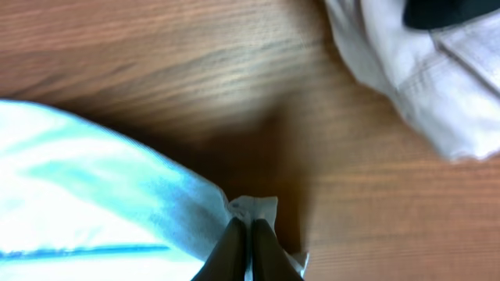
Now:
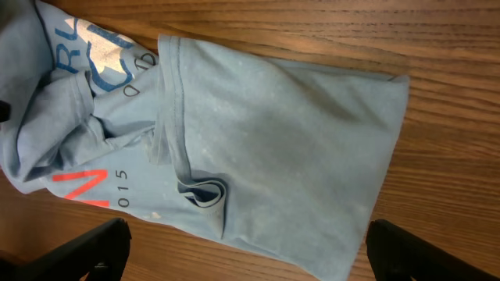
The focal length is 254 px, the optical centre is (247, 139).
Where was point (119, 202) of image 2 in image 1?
out of view
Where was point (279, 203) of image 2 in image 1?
out of view
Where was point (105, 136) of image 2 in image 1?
out of view
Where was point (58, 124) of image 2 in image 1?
out of view
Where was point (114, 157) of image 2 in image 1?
out of view
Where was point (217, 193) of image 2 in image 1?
out of view
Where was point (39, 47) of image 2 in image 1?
out of view
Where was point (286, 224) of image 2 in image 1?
out of view
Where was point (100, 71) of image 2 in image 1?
out of view
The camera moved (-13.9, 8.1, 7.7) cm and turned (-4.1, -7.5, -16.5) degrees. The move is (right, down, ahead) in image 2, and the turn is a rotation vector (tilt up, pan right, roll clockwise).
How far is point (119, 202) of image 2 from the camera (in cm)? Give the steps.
Same point in image 1: out of view, so can't triangulate
Depth by eye ≈ 29.3 cm
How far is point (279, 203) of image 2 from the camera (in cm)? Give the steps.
Same point in image 1: out of view, so can't triangulate
Depth by eye ≈ 23.9 cm
